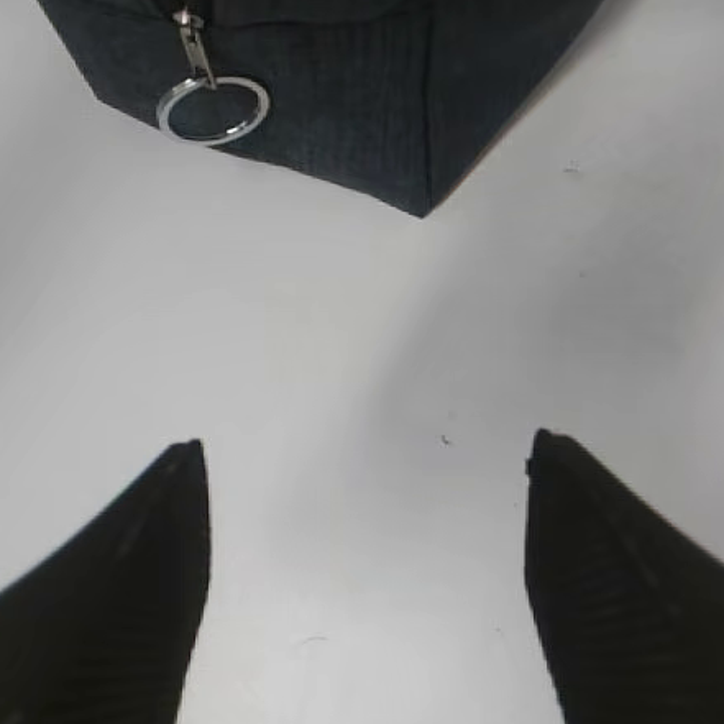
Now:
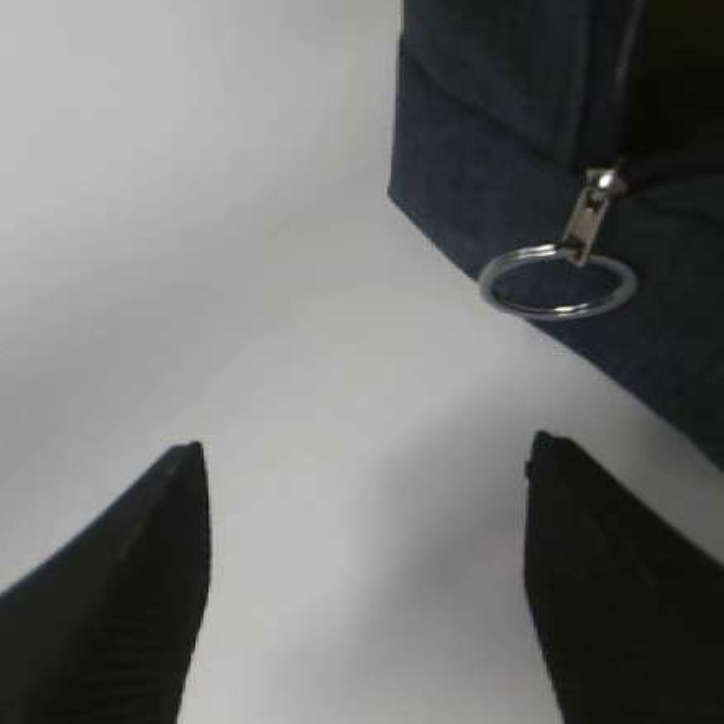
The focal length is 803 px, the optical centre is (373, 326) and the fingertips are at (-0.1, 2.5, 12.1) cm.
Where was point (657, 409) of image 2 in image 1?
[337, 182]
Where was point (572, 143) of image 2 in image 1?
out of view
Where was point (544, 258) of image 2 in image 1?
[189, 90]
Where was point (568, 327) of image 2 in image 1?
[250, 144]
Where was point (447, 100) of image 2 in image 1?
out of view
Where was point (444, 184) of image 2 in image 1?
[110, 65]
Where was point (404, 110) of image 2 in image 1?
[53, 18]
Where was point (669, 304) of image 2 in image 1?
[290, 97]
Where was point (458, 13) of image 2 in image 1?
out of view
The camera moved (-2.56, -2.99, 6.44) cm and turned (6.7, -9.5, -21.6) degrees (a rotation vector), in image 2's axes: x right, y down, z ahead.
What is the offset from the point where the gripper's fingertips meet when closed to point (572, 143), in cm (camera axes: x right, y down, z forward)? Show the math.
In image 1: out of view, so can't triangulate
Depth by eye ≈ 13.2 cm
Right of the camera = (x − centre x) × depth / focal length = (572 − 373) × 13.2 / 803 = 3.3 cm
Down from the camera = (y − centre y) × depth / focal length = (143 − 326) × 13.2 / 803 = -3.0 cm
From the fingertips = (right, down, depth) − fingertips = (3.3, -3.0, 13.2) − (-0.1, 2.5, 12.1) = (3.4, -5.5, 1.1) cm
Would closing now pinch that exact spot? no
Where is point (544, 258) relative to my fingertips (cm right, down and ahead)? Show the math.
In image 1: (189, 90)
Lens distortion: small
Corrected for the turn = (189, 90) rotated by (-6.7, 9.5, 21.6) degrees = (403, 166)
Disparity in x = 403 − 544 = -141 px
Pixels from centre = 403 − 373 = 30 px
Depth = (focal length × move right − pixels from centre × move ahead) / disparity = (803 × (-2.56) − 30 × 6.44) / (-141) = (-2055.68 − 193.2) / (-141) = -2248.88 / (-141) = 15.9 cm
Right of the camera = (x − centre x) × depth / focal length = (544 − 373) × 15.9 / 803 = 3.4 cm
Down from the camera = (y − centre y) × depth / focal length = (258 − 326) × 15.9 / 803 = -1.3 cm
From the fingertips = (right, down, depth) − fingertips = (3.4, -1.3, 15.9) − (-0.1, 2.5, 12.1) = (3.5, -3.8, 3.8) cm
Would closing now pinch that exact spot? no
